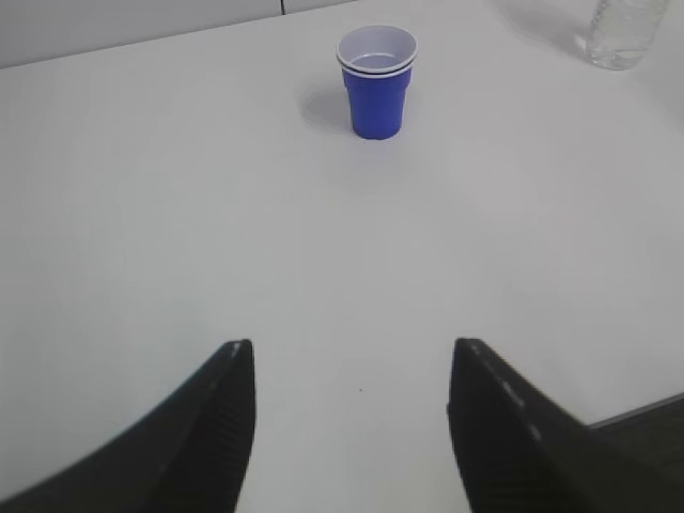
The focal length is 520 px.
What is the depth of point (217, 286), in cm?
41.9
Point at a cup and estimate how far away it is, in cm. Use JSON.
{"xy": [377, 79], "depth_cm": 45.5}
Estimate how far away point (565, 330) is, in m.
0.380
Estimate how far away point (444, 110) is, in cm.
54.2
